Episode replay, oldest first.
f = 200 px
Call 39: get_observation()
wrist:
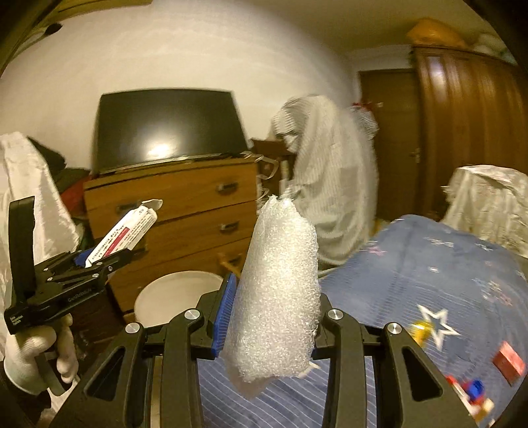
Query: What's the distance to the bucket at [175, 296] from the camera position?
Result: 50.6 centimetres
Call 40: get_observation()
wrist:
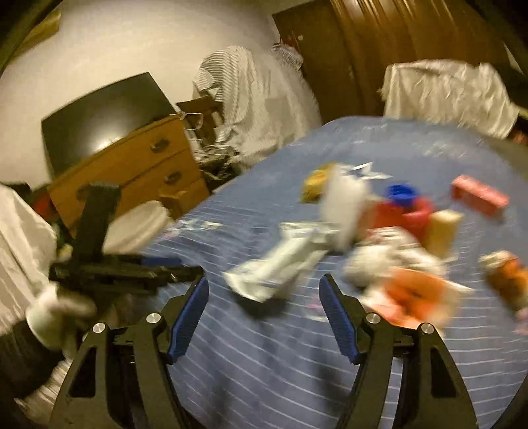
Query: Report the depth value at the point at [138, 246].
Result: 40.5 centimetres
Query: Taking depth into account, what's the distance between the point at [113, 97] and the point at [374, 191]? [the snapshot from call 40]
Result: 143.1 centimetres
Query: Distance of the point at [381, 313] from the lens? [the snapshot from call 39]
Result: 38.7 centimetres
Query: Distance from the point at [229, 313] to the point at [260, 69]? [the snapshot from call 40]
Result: 171.5 centimetres
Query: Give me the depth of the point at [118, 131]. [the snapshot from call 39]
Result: 70.6 centimetres
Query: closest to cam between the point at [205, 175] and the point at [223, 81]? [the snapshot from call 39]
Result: the point at [205, 175]
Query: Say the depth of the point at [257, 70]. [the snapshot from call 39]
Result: 118.6 centimetres
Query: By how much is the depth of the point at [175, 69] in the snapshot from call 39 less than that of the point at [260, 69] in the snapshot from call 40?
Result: 41.8 centimetres
